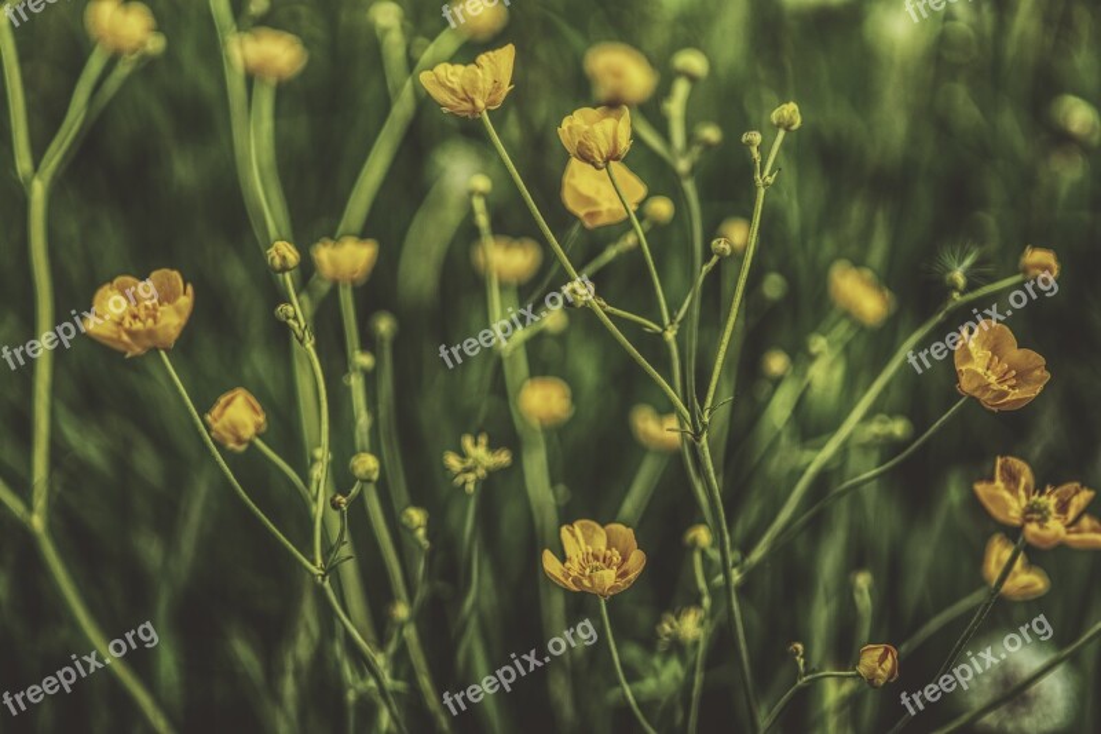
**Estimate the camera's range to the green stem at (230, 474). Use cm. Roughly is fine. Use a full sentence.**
The green stem at (230, 474) appears at a camera distance of 26 cm.

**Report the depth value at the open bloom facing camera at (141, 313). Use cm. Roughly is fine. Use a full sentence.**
The distance from the camera to the open bloom facing camera at (141, 313) is 30 cm.

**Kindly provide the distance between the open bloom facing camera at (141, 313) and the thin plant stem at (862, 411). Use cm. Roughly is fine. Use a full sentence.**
A string stretched from the open bloom facing camera at (141, 313) to the thin plant stem at (862, 411) would measure 16 cm.

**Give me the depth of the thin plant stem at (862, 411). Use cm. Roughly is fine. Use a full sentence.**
The estimated depth of the thin plant stem at (862, 411) from the camera is 33 cm.

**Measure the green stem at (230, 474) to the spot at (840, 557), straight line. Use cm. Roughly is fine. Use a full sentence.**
The 3D distance between the green stem at (230, 474) and the spot at (840, 557) comes to 17 cm.

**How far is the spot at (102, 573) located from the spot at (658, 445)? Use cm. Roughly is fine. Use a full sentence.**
Between the spot at (102, 573) and the spot at (658, 445), the distance is 15 cm.

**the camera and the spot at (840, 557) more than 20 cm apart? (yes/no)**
Yes

